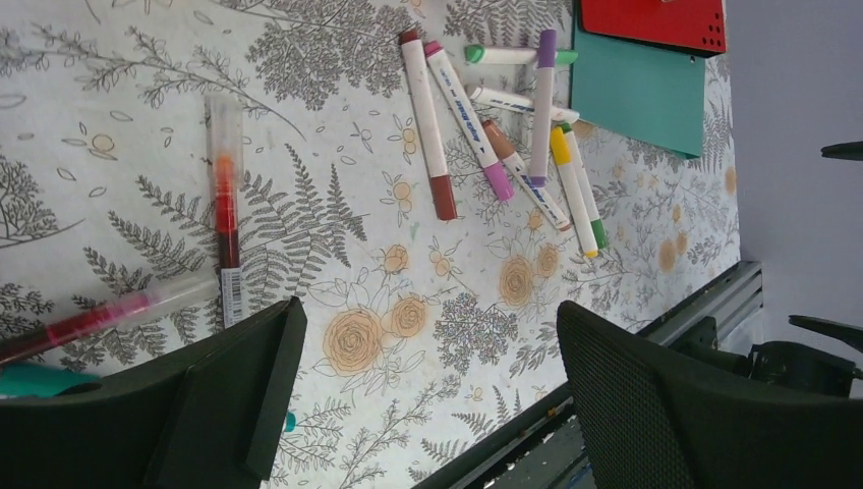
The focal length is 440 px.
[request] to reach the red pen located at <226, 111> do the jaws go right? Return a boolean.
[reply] false
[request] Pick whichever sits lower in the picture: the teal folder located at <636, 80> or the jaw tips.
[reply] the jaw tips
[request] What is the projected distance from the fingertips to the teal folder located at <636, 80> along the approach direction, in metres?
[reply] ~0.335 metres
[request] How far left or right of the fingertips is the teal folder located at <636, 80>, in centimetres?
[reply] right 20.9 centimetres
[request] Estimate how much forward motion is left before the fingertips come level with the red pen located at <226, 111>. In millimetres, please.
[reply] ~109 millimetres
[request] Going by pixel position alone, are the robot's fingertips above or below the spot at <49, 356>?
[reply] above
